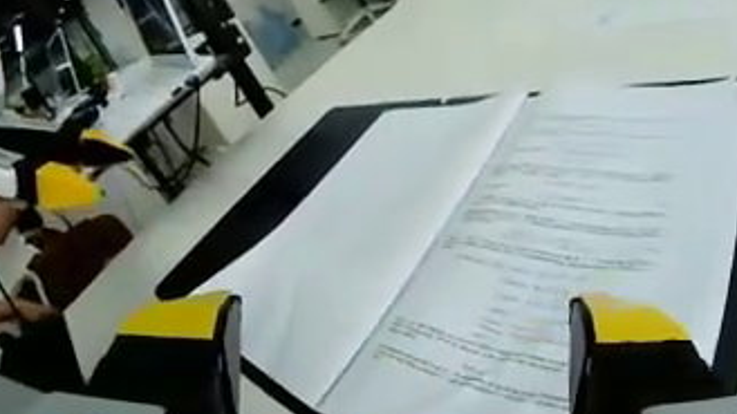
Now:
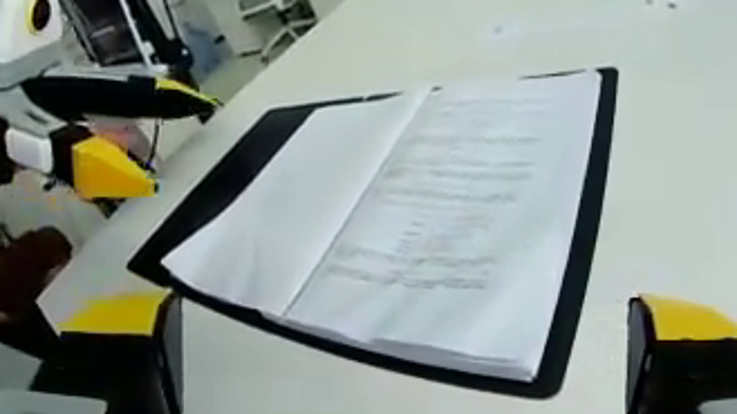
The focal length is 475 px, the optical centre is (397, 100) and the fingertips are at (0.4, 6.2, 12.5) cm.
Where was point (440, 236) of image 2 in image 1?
[537, 318]
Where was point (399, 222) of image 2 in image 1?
[482, 291]
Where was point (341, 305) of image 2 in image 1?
[394, 409]
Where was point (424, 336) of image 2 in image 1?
out of view
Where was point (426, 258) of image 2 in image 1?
[516, 352]
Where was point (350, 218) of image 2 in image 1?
[415, 275]
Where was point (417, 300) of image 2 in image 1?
out of view
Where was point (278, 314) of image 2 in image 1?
[311, 403]
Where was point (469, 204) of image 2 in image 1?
[578, 272]
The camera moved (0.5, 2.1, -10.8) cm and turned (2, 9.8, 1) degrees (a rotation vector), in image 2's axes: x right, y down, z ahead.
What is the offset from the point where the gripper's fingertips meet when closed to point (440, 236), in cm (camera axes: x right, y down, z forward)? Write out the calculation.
Same point in image 1: (537, 318)
Lens distortion: too large to triangulate
Estimated depth: about 32.7 cm
Right of the camera: about 3.0 cm
Down from the camera: about 9.7 cm
From the fingertips = (right, down, depth) - fingertips = (3.0, 9.7, 32.7) - (0.4, 6.2, 12.5) = (2.6, 3.5, 20.2) cm
Between the fingers? no
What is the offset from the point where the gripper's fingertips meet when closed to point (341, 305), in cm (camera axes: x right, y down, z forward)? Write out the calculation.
Same point in image 1: (394, 409)
Lens distortion: too large to triangulate
Estimated depth: about 30.3 cm
Right of the camera: about -3.8 cm
Down from the camera: about 14.1 cm
From the fingertips = (right, down, depth) - fingertips = (-3.8, 14.1, 30.3) - (0.4, 6.2, 12.5) = (-4.2, 7.9, 17.8) cm
Between the fingers? no
